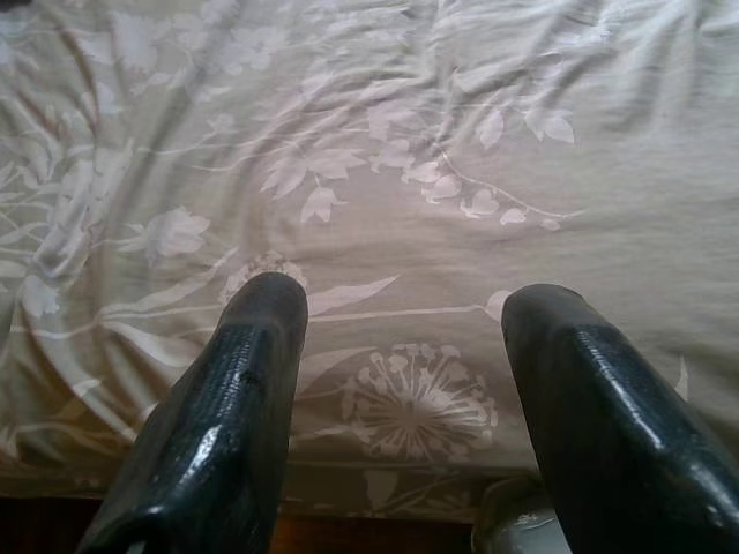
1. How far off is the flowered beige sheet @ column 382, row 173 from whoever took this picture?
approx. 33.1 centimetres
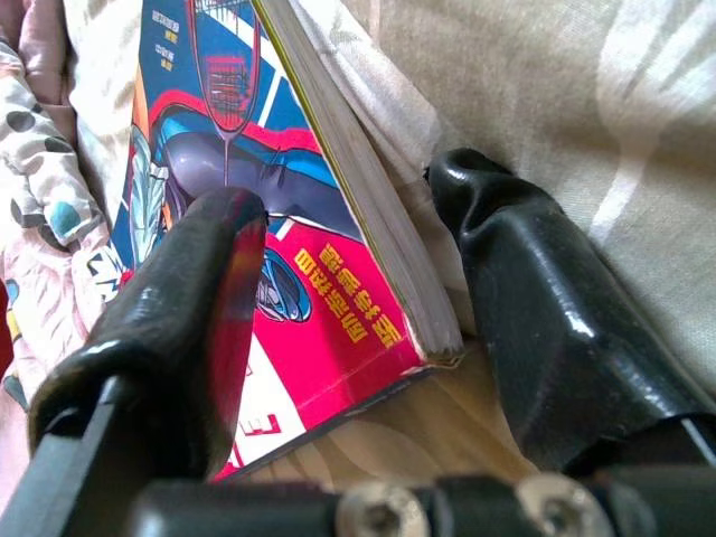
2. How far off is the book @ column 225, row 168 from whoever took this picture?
approx. 13.7 centimetres
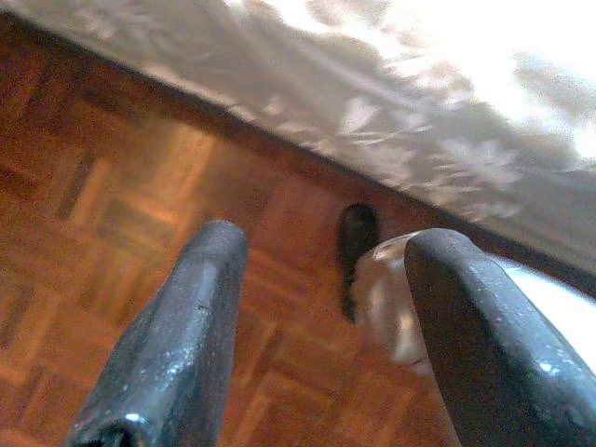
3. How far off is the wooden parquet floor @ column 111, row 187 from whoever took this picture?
approx. 67.8 centimetres
